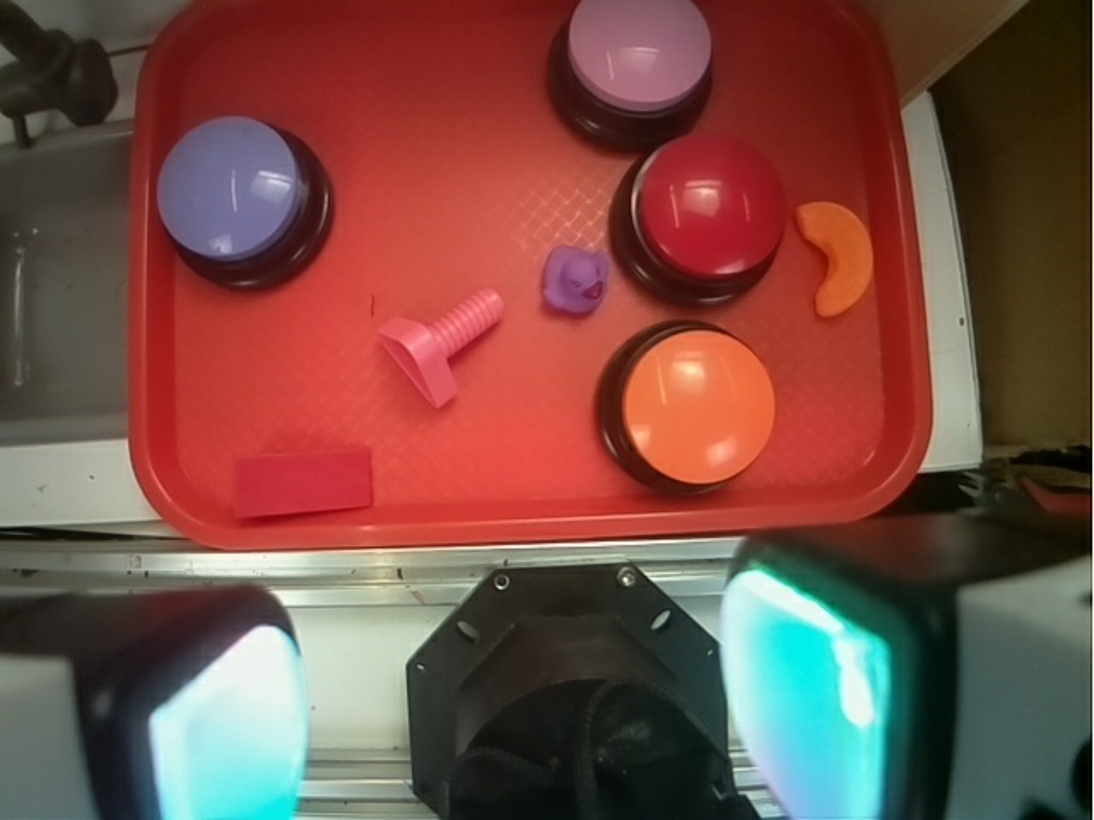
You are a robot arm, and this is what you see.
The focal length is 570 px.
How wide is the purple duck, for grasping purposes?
32 mm
